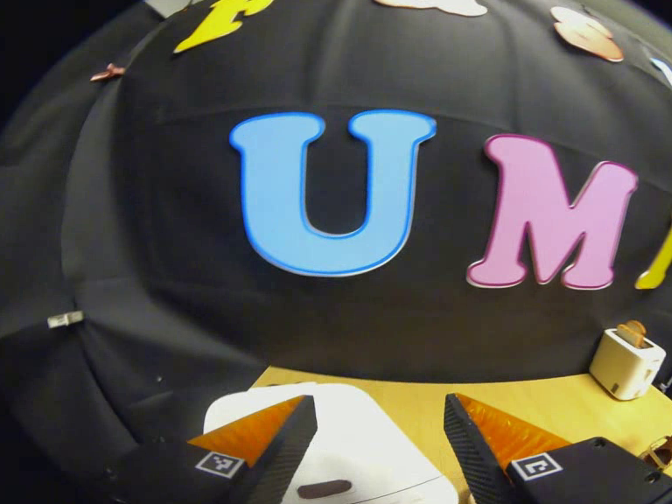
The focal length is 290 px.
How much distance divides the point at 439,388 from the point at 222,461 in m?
0.653

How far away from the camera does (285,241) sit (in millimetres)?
466

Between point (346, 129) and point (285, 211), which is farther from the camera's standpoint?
point (285, 211)

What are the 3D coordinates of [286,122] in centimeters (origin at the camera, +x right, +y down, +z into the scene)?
(-8.8, -24.0, 41.2)

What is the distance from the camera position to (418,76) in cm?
35.8

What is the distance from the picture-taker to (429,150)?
1.280 feet

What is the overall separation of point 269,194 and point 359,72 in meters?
0.278

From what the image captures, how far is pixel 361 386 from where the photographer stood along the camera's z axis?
1.967ft

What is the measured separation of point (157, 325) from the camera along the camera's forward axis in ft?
1.882

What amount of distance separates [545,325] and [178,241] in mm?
805

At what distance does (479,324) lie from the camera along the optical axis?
0.485 meters

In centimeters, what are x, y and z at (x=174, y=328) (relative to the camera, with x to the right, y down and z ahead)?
(-40.3, 19.6, 58.1)

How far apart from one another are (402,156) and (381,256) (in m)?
0.188

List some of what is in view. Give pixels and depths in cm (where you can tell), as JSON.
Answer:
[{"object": "small chopstick holder", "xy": [662, 456]}, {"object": "white toaster", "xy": [626, 364]}, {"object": "light wooden tabletop", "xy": [549, 403], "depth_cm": 43.0}, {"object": "white rice cooker", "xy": [356, 459]}]

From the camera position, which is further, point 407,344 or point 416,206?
point 407,344

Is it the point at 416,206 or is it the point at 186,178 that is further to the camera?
the point at 186,178

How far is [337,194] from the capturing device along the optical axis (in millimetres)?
437

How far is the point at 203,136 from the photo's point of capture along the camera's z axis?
438 mm
